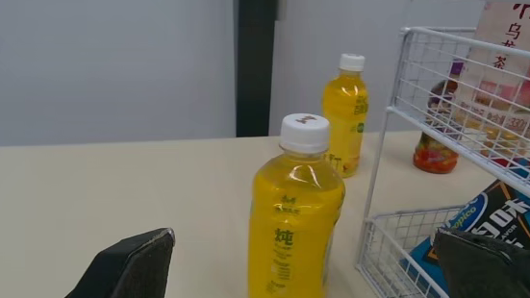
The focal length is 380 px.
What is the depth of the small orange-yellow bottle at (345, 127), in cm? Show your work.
Physical size ~ 16.0 cm
Edges: (345, 54), (345, 177)
Size in the image = 177 - 54 = 123 px
Distance from the camera = focal length * physical size / size in the image = 380 * 16.0 / 123 = 49.4 cm
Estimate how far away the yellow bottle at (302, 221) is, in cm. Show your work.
Physical size ~ 5.7 cm
Edges: (250, 212), (334, 228)
Size in the image = sqrt((334 - 250)**2 + (228 - 212)**2) = 86 px
Distance from the camera = focal length * physical size / size in the image = 380 * 5.7 / 86 = 25.2 cm
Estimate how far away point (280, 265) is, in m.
0.261
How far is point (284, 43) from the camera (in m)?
0.718
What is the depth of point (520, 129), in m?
0.243
